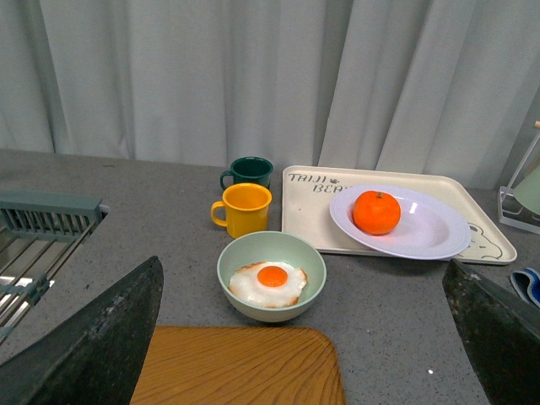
Compare the depth of the spot at (464, 238) and the spot at (56, 374); which is closer to the camera?
=> The spot at (56, 374)
Find the depth of the spot at (20, 159). [cm]
=> 74.7 centimeters
Camera-wise, the spot at (88, 55) or the spot at (370, 390), which is closer?
=> The spot at (370, 390)
If I'm looking through this camera, how far away is the spot at (191, 227), in cm?
=> 56.3 centimeters
